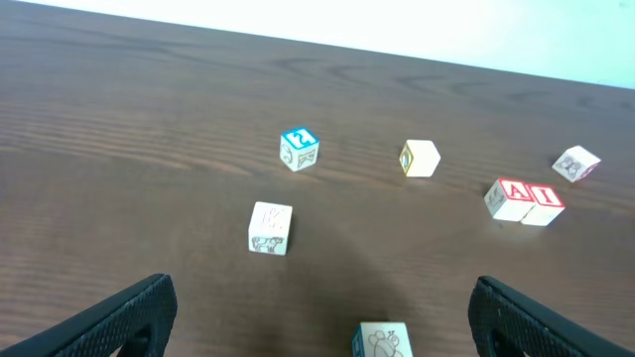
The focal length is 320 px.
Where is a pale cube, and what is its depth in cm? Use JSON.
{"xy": [578, 162], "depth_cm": 37.8}
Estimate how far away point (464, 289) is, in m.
0.267
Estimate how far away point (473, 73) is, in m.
0.578
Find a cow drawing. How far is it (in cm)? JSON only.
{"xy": [263, 243], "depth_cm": 25.2}
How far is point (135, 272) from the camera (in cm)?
23.7
